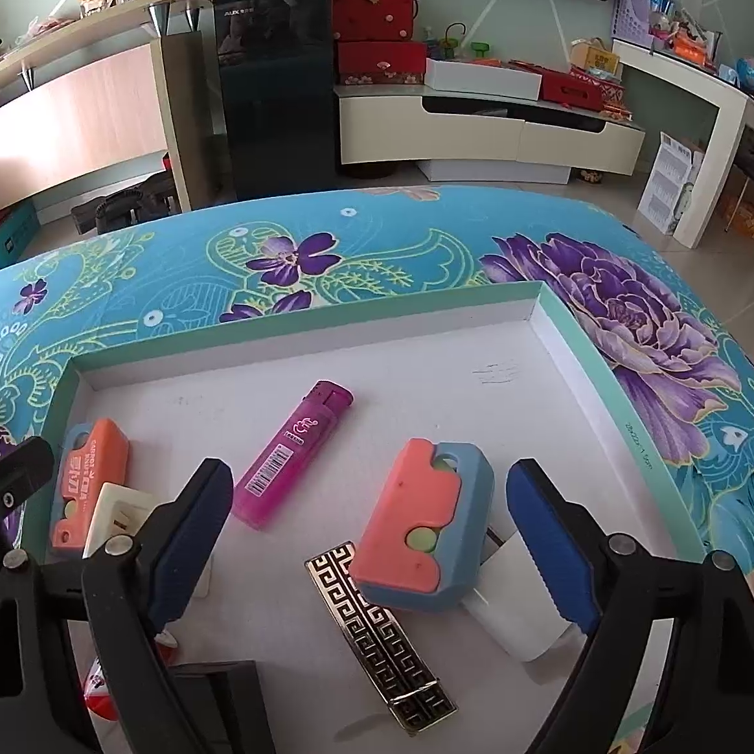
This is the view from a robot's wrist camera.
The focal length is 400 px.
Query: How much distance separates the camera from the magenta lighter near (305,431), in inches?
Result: Its depth is about 7.1 inches.
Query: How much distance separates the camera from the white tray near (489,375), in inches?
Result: Its depth is about 8.3 inches.
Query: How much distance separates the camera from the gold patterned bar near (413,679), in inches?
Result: Its depth is about 4.1 inches.
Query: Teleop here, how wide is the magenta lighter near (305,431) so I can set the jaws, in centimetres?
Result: Around 2.0 centimetres across.
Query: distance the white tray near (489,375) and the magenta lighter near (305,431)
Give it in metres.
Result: About 0.104 metres, straight-line.
